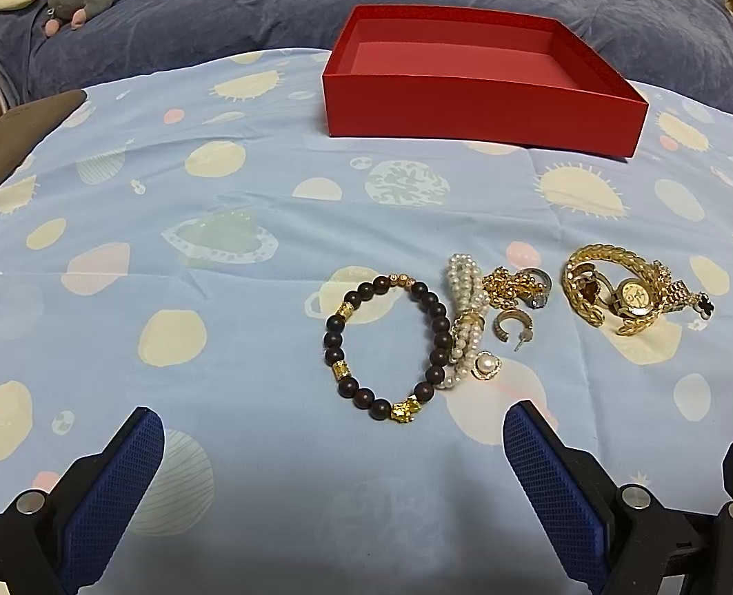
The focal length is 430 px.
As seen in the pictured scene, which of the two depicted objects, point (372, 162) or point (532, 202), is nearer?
point (532, 202)

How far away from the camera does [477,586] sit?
11.9cm

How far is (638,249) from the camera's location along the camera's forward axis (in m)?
0.220

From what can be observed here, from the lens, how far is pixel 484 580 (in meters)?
0.120

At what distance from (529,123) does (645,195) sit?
0.328 ft

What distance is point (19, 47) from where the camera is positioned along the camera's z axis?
2.329 feet

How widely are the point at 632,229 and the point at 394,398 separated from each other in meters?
0.188

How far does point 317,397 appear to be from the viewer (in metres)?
0.167

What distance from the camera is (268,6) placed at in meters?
0.719

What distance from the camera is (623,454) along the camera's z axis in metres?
0.146

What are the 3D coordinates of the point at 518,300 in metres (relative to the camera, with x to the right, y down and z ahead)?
(0.074, 0.002, 0.200)

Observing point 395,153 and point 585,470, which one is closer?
point 585,470

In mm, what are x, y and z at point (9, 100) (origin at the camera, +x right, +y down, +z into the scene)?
(-950, -536, 754)

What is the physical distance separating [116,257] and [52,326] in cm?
5.7

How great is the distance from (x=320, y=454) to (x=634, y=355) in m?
0.150

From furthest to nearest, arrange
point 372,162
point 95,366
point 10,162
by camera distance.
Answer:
point 10,162, point 372,162, point 95,366

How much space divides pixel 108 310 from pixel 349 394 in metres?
0.135

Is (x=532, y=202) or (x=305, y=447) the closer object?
(x=305, y=447)

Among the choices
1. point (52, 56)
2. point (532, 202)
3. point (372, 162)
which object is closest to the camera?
point (532, 202)

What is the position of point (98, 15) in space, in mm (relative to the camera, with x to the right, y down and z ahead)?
(-675, -732, 757)

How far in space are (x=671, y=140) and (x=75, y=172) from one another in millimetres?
527

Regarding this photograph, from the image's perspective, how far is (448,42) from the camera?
16.89 inches

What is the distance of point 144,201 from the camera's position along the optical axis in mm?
253
